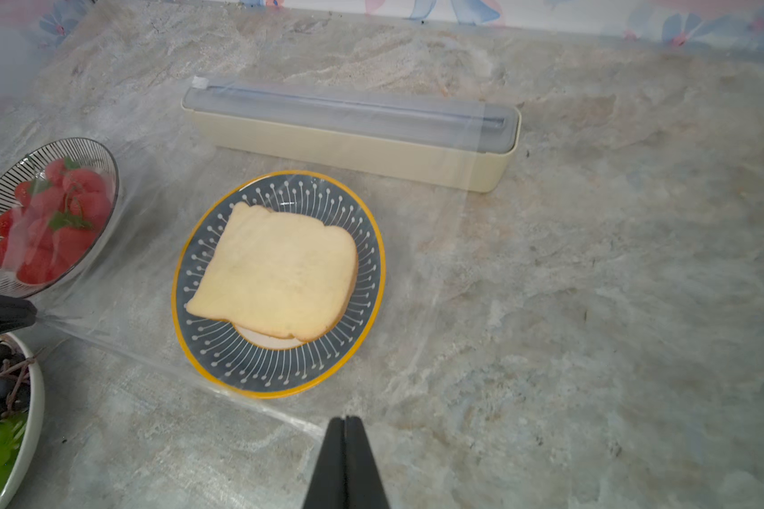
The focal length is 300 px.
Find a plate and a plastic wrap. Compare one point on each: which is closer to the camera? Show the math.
Plate: pixel (265, 366), depth ≈ 26.6 cm
Plastic wrap: pixel (115, 309), depth ≈ 33.6 cm
Depths: 26.6 < 33.6
Closer to the camera: plate
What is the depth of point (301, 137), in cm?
32.9
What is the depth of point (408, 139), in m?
0.28
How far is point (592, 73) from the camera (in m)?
0.35
